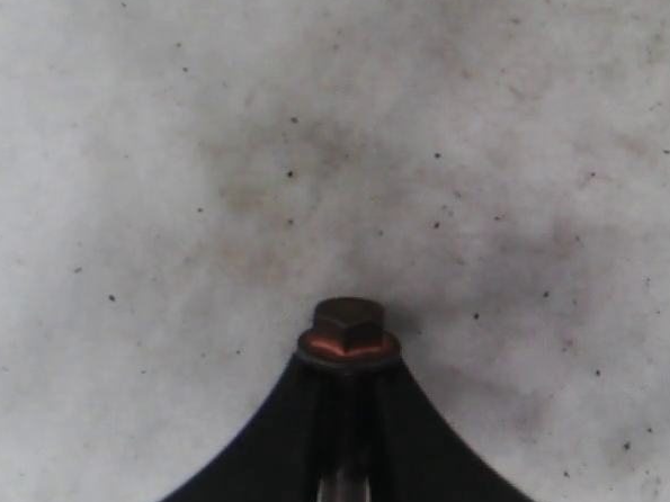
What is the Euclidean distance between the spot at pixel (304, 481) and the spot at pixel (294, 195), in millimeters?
57 mm
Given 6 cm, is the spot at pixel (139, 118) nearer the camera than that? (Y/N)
N
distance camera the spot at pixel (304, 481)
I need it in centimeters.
7.5 cm
